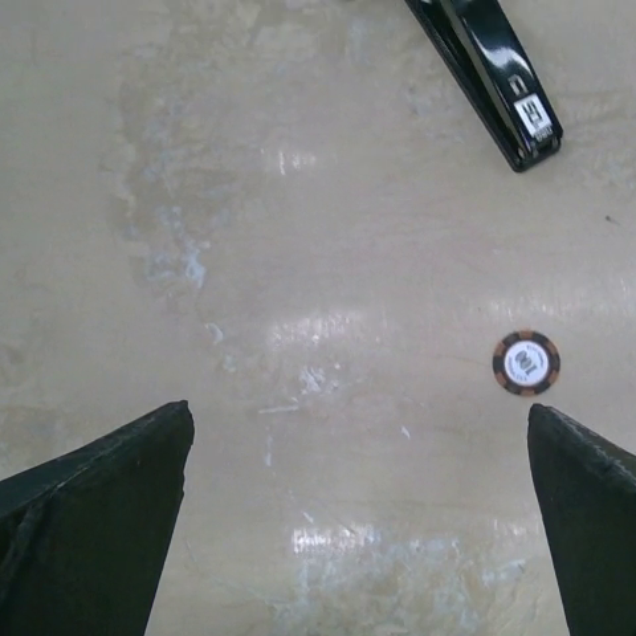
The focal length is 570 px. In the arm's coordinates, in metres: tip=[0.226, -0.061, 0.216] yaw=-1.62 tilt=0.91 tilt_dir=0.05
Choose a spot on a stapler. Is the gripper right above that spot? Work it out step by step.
Stapler: pixel (488, 73)
Where the gripper would land: (416, 383)
Error right in the image: about 0.043 m
Error up in the image: about 0.170 m
Image right, in the arm's axes = (cos(yaw), sin(yaw)) = (cos(-1.62), sin(-1.62)) = (-0.049, -0.999)
Image up, in the arm's axes = (-sin(yaw), cos(yaw)) = (0.999, -0.049)
Move = error right * image right + error up * image up = 0.043 * (-0.049, -0.999) + 0.170 * (0.999, -0.049) = (0.168, -0.051) m
Target = tip + move = (0.226, -0.061) + (0.168, -0.051) = (0.394, -0.112) m
Length of the move = sqrt(0.168^2 + (-0.051)^2) = 0.176 m
Lined up (within 0.02 m)? 0.176 >= 0.02, so no
